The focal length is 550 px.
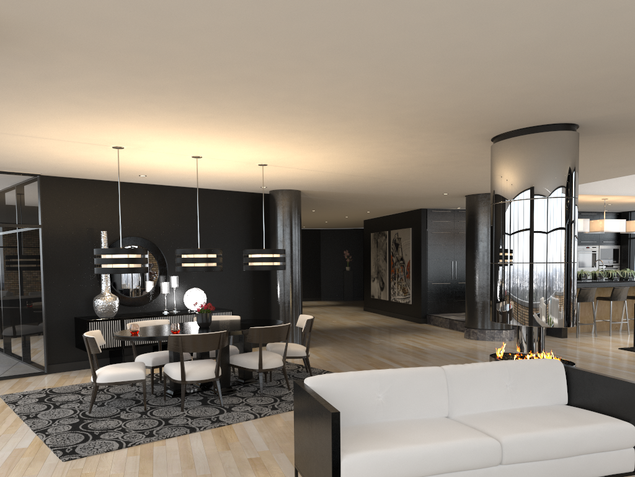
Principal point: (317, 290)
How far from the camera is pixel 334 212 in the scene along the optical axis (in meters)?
13.9

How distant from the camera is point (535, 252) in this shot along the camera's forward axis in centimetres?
506

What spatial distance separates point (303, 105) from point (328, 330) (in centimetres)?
804

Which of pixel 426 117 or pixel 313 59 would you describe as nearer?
pixel 313 59

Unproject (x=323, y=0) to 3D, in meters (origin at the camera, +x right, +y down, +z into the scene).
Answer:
(0.03, -1.35, 2.55)

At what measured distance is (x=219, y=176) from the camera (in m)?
7.79

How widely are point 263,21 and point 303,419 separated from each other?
2238 mm

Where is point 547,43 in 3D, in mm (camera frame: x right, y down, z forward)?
(1298, -1394, 3084)

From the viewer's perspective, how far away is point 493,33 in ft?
9.67

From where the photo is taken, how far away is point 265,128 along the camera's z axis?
16.4 feet

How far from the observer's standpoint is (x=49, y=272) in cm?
758

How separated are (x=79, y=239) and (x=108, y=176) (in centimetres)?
101

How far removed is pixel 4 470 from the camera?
4.07 m

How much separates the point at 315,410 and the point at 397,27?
2110mm

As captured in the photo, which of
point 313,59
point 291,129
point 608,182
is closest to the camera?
point 313,59

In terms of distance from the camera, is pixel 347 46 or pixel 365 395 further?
pixel 365 395

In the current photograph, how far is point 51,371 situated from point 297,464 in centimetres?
541

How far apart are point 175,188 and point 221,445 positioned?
5250 millimetres

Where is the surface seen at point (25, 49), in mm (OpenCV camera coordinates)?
(-1653, -1364, 3102)

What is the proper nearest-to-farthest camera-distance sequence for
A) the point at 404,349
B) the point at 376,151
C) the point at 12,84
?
the point at 12,84
the point at 376,151
the point at 404,349

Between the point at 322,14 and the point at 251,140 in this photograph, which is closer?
the point at 322,14

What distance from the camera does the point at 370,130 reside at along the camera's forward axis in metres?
5.13

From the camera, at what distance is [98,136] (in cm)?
526
